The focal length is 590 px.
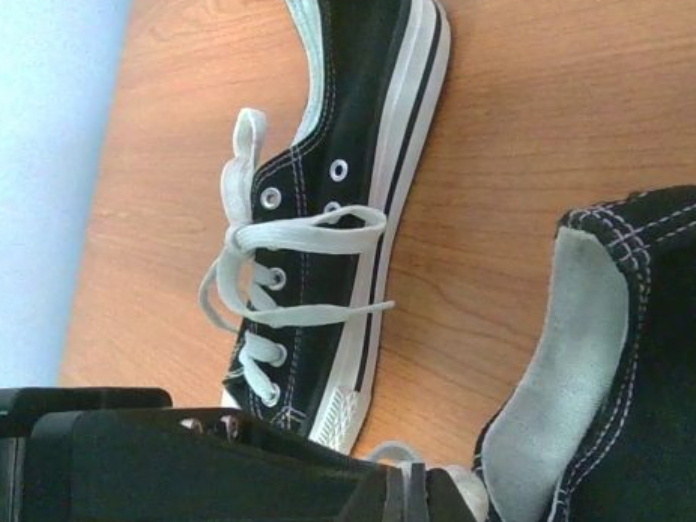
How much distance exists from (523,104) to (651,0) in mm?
53

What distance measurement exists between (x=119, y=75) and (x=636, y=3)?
2.043 ft

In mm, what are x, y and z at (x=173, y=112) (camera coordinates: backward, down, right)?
(-527, -127, -149)

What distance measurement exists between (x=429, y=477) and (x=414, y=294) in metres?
0.165

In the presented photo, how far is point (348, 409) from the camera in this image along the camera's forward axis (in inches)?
9.73

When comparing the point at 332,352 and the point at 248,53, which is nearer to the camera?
the point at 332,352

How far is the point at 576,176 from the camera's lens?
0.194 meters

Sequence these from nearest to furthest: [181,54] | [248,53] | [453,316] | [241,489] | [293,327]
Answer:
[241,489] < [453,316] < [293,327] < [248,53] < [181,54]

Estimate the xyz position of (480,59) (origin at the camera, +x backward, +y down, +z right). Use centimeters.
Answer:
(-23.9, -8.2, 5.4)

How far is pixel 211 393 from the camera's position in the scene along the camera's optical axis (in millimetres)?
384

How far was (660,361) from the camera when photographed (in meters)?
0.121

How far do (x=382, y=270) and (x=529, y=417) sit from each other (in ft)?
0.426

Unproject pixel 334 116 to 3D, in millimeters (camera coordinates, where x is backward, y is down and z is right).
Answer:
(-254, -61, -5)

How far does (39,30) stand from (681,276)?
0.743 m

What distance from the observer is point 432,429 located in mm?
227

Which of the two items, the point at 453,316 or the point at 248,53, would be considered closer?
the point at 453,316

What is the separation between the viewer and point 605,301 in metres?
0.121

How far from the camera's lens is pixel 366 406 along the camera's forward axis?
0.254 m

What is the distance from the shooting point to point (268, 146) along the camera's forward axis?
0.375 metres

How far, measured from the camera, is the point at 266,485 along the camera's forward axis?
0.113m

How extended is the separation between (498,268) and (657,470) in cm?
10.0

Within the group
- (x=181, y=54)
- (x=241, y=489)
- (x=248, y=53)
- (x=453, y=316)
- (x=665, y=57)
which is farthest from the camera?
(x=181, y=54)

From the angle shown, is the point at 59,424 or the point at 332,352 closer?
the point at 59,424
